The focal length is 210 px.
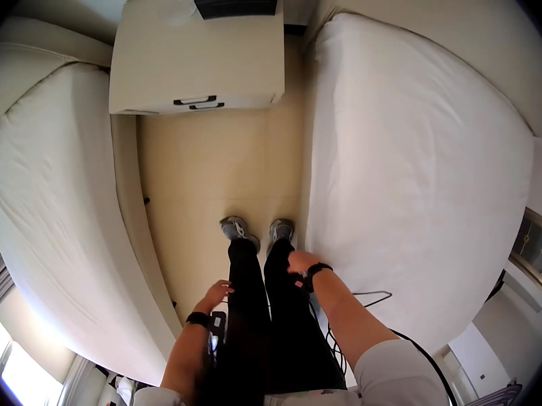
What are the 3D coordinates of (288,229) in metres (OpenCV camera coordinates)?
(0.084, 0.124, 0.980)

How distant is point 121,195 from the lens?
26.84 inches

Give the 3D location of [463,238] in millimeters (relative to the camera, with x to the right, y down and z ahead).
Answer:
(737, 138, 527)

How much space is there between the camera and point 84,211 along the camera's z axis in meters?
0.495

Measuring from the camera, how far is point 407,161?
435mm

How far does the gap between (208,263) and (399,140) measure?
1.067 meters

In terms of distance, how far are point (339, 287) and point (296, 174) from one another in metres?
0.679

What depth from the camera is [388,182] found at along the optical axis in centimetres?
45.8

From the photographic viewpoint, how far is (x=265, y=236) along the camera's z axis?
1.053m

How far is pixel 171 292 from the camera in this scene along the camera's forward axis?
1202 mm

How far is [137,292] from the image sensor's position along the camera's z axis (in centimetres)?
68.0

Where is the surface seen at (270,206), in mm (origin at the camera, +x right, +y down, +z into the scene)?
(-4, 18, 1032)

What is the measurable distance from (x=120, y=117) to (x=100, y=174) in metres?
0.253

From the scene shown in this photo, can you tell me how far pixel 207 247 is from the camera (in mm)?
1089

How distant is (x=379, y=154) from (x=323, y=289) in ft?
1.111

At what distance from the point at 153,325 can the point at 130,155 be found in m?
0.754

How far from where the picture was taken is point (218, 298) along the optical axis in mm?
508
